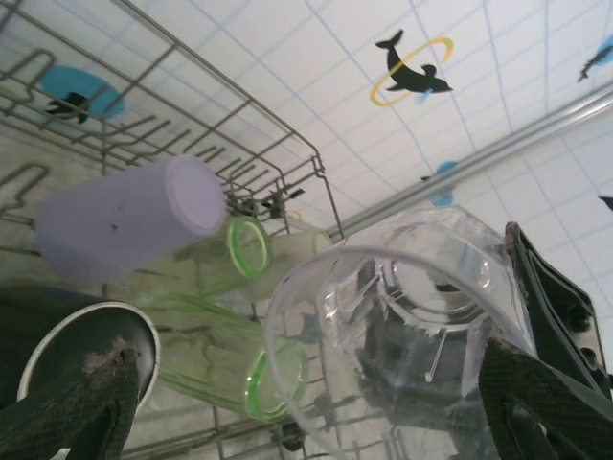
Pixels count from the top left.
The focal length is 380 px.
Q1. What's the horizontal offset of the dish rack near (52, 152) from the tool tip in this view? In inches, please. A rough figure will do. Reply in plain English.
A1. The off-center distance of the dish rack near (52, 152) from the gripper centerline is 10 in to the left.

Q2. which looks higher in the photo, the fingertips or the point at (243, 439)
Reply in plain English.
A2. In the photo, the fingertips appear higher than the point at (243, 439).

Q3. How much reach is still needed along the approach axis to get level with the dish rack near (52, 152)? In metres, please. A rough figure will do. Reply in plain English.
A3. Along where the gripper points, the separation between its tips and the dish rack near (52, 152) is 0.30 m.

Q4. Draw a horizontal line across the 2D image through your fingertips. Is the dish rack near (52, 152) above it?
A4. Yes.

